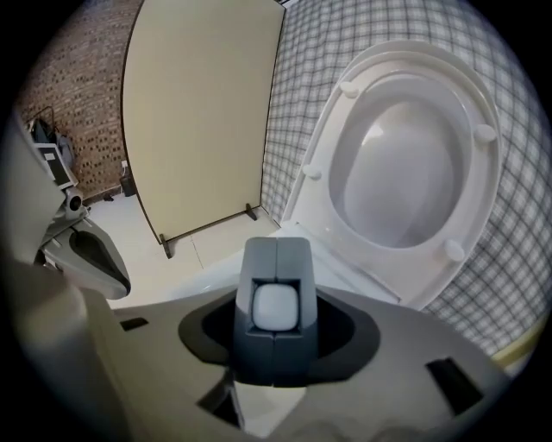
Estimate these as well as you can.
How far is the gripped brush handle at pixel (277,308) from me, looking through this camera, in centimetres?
6.7 centimetres
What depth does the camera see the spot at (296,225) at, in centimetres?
34.7 centimetres
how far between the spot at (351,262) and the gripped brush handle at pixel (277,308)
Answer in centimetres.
24.2 centimetres
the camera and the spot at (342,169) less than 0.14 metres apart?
no
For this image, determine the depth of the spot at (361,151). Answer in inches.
9.1 inches
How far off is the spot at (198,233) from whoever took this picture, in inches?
34.0 inches
